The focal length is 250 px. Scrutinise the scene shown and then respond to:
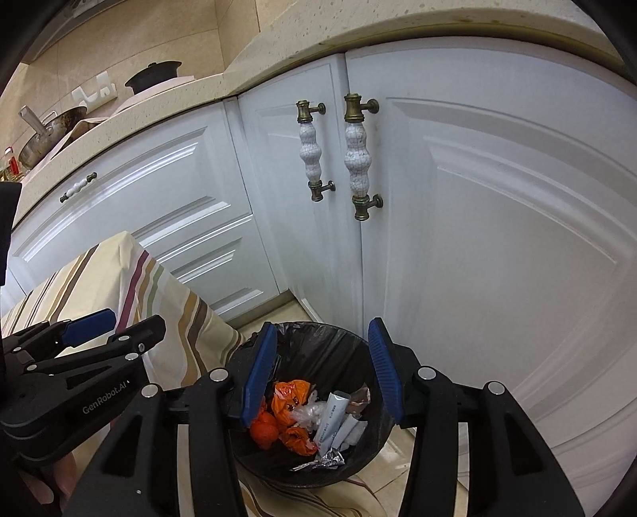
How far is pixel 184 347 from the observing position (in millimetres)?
329

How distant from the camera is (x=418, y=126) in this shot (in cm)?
15.0

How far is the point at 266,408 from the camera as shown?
366 mm

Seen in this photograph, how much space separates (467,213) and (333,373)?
0.339 m

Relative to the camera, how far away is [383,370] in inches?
3.57

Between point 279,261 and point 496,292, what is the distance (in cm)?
68.0

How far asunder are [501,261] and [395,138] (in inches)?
4.98

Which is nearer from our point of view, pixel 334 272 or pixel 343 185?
pixel 343 185

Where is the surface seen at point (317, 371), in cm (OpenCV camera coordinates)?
(-0.7, 18.1, 40.1)

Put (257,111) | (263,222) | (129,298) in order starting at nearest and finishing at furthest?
(129,298) → (257,111) → (263,222)

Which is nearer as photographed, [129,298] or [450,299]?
[450,299]

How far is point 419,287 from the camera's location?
236 mm

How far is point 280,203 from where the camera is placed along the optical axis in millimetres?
507

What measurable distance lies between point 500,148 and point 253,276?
732 mm

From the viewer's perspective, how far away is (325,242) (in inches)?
15.31

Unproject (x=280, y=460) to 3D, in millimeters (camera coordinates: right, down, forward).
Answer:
(-63, 296, 284)

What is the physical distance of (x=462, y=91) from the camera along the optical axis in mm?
102
